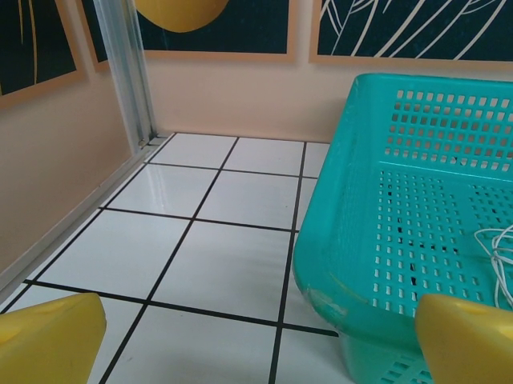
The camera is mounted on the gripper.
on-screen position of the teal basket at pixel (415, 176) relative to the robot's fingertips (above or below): above
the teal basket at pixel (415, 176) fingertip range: 33.9 centimetres
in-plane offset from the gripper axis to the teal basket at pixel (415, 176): right: 18.6 centimetres, down: 7.4 centimetres
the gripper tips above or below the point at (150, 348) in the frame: above
